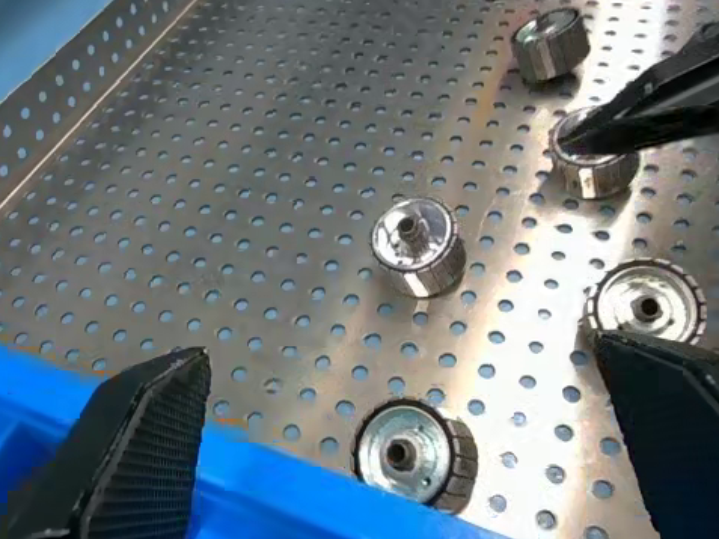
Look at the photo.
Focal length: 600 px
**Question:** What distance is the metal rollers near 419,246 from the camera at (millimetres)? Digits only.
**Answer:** 286

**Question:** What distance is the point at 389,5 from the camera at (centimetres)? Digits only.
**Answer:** 46.9

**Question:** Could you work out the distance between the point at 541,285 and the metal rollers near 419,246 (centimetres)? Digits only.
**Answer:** 6.3

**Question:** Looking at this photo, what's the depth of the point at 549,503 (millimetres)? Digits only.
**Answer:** 231

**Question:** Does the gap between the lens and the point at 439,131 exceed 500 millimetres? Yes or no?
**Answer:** no

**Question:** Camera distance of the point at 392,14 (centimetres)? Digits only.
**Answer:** 46.2

